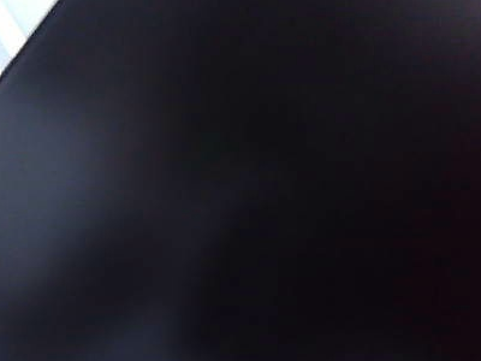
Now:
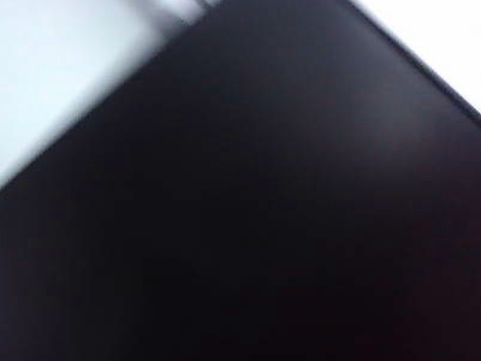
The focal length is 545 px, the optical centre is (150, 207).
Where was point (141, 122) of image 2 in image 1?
out of view
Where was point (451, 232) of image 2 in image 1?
out of view
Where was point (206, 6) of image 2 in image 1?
out of view
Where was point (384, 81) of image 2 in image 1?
out of view
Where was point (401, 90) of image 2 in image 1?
out of view
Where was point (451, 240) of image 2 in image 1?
out of view
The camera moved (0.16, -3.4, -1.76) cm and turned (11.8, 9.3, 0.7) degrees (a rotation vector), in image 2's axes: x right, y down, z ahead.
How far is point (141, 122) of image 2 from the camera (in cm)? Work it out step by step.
Same point in image 1: out of view, so can't triangulate
Depth by eye ≈ 21.6 cm
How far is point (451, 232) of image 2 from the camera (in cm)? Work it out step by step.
Same point in image 1: out of view, so can't triangulate
Depth by eye ≈ 17.0 cm
